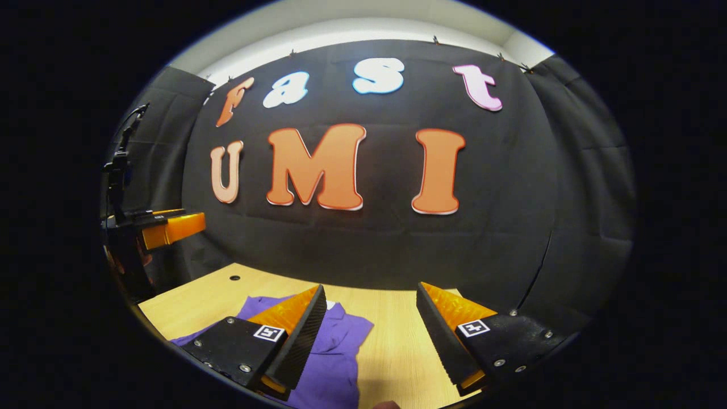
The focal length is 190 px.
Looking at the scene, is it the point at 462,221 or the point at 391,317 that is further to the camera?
the point at 462,221

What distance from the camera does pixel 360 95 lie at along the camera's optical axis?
48.9cm

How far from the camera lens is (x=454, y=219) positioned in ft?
1.828

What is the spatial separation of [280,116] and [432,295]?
71.9cm

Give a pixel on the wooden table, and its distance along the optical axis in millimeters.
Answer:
(391,335), 397 millimeters

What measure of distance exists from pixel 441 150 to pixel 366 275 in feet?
1.862

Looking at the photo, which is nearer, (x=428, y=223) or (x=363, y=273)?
(x=428, y=223)

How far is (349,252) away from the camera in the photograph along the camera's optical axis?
63.6 centimetres

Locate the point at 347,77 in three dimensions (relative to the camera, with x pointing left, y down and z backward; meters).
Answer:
(0.061, -0.540, -0.481)

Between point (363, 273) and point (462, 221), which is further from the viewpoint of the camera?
point (363, 273)

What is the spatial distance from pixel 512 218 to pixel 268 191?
909 mm

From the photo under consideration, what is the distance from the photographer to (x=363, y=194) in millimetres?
560

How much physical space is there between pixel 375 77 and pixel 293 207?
59.5 cm

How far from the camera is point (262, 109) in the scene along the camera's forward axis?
21.34 inches

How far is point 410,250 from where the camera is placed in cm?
61.0

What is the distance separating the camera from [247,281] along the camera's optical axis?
609 millimetres

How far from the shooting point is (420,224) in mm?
576

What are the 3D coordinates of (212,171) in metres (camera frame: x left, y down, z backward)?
(0.717, -0.213, -0.614)

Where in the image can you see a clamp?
(122, 165)
